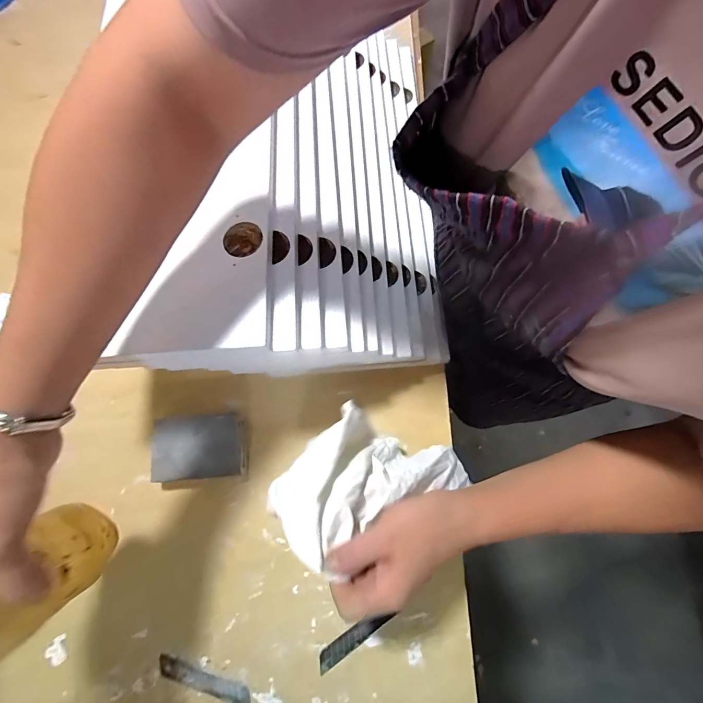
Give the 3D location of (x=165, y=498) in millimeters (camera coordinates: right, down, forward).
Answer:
(-211, 166, 427)

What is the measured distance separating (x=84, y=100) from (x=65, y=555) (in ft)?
0.96

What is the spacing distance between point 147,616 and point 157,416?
0.21 m

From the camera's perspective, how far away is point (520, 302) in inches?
10.85

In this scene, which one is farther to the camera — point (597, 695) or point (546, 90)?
point (597, 695)

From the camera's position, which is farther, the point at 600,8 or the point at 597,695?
the point at 597,695

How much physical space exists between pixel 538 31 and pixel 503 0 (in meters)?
0.03

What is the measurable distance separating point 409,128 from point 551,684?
4.741ft

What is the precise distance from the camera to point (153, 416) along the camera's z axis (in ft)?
1.44

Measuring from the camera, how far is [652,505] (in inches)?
11.26

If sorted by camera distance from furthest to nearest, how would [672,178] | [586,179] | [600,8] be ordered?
[586,179] → [672,178] → [600,8]

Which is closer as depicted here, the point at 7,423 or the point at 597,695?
the point at 7,423

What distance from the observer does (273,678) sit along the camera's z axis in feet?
1.21

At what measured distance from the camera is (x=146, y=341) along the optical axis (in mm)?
300

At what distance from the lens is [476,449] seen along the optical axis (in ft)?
4.11

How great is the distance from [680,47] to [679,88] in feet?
0.05

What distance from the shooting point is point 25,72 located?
639 mm

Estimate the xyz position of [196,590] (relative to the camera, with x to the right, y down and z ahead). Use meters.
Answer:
(-0.164, 0.252, 0.399)

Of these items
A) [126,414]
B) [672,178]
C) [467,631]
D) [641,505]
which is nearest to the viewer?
[672,178]

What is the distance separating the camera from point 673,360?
0.21m

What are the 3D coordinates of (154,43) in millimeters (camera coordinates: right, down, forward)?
(-91, -142, 175)

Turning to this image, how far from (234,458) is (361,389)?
0.16 meters

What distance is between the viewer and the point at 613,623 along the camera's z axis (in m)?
1.18
